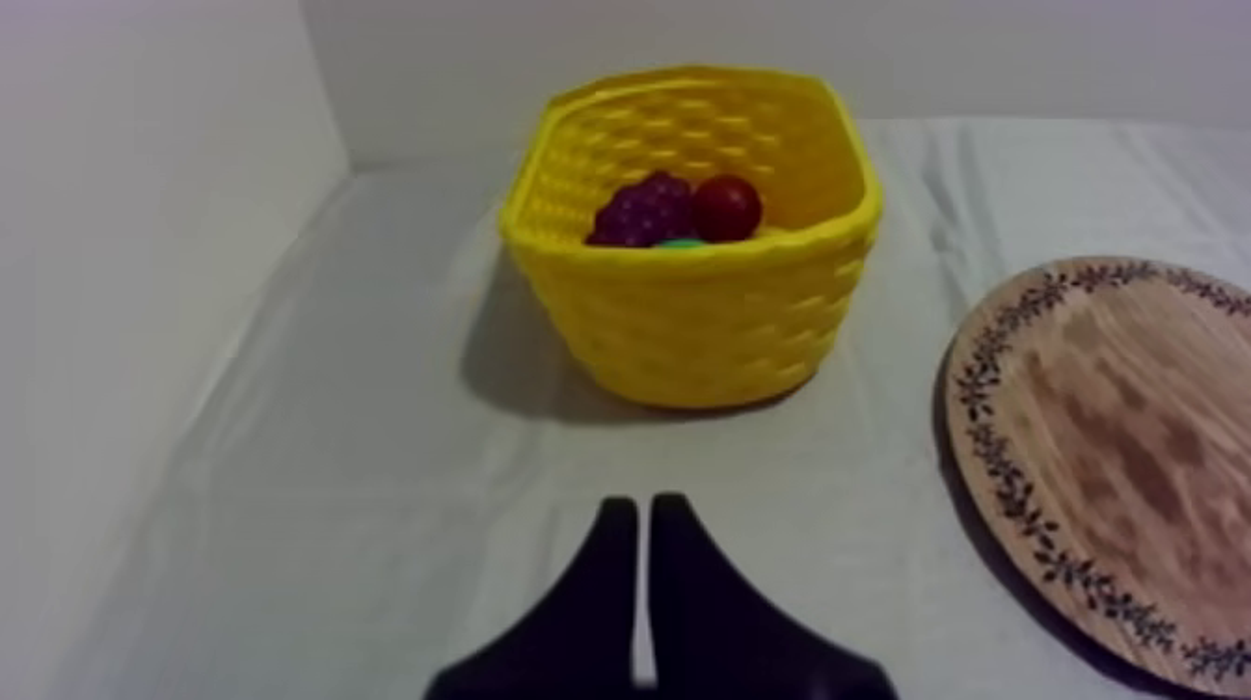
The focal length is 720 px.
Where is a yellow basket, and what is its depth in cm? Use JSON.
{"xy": [699, 326], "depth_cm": 34.7}
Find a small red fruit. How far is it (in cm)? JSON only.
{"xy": [730, 203], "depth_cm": 46.1}
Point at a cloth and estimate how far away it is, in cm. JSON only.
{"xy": [336, 466], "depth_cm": 40.6}
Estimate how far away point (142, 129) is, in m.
0.407
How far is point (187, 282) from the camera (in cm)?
47.1
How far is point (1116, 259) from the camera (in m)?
0.402
